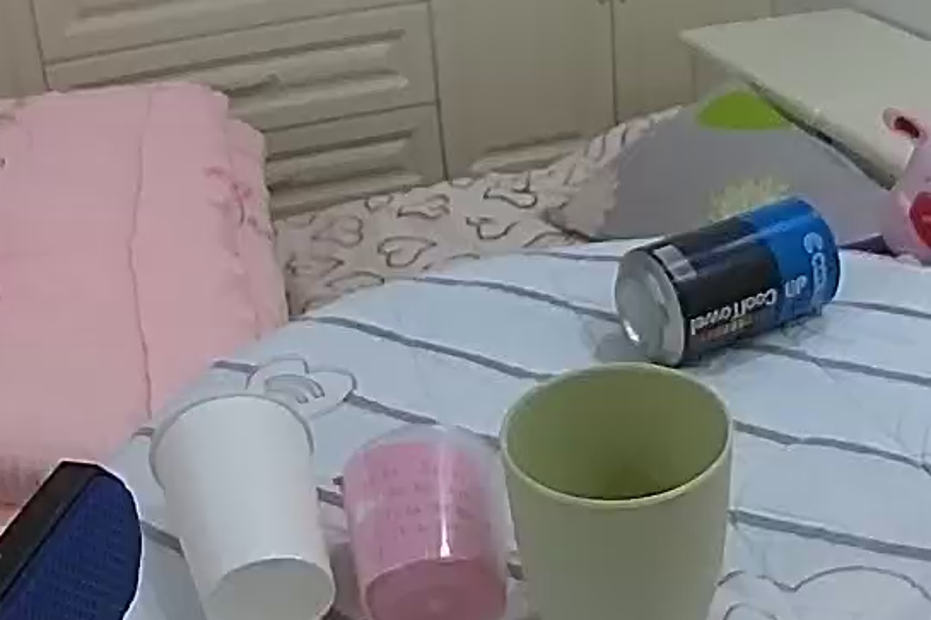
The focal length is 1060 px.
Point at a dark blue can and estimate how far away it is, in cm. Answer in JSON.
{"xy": [755, 272], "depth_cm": 53.9}
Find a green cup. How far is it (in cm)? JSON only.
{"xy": [622, 450], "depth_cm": 37.4}
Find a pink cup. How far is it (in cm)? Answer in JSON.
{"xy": [422, 496], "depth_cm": 37.8}
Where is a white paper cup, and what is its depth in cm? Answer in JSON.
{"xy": [233, 458], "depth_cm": 39.0}
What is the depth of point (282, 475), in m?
0.39
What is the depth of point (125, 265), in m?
1.05
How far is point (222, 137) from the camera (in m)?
1.48
